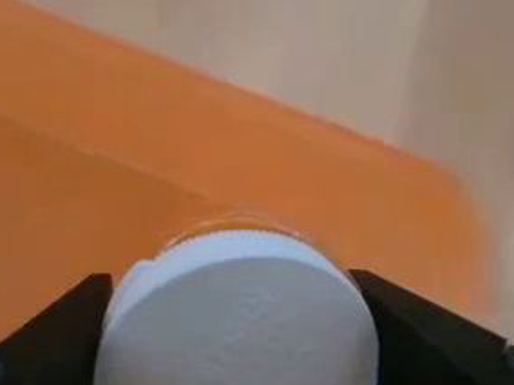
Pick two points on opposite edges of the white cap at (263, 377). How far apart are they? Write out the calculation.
Actual span ≈ 4.1 cm
Edges: (95, 377), (375, 377)
Apparent span = 375 − 95 = 280 px
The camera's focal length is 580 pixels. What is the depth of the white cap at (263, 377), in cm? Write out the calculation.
Distance from the camera = focal length × actual span ÷ apparent span = 580 × 4.1 ÷ 280 = 8.5 cm
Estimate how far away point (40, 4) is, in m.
0.194
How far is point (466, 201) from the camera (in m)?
0.206
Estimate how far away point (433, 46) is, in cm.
21.7
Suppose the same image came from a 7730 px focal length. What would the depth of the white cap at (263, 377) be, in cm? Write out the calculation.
Distance from the camera = focal length × actual span ÷ apparent span = 7730 × 4.1 ÷ 280 = 113.2 cm
